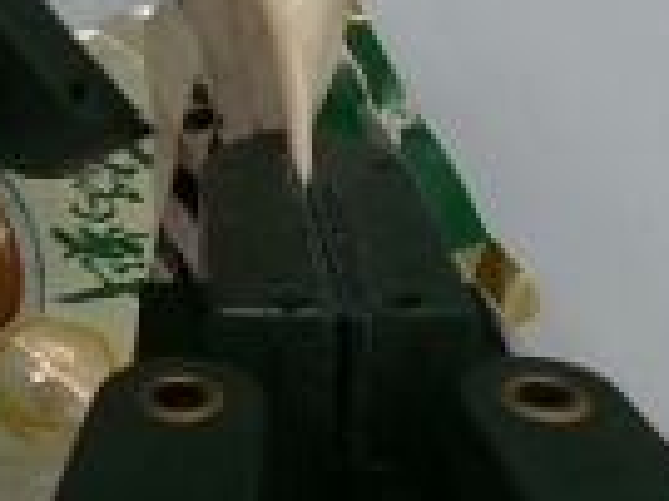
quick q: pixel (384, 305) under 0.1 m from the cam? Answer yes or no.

yes

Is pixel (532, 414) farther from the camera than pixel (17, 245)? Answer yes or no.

no

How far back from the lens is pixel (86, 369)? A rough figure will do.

0.24 m

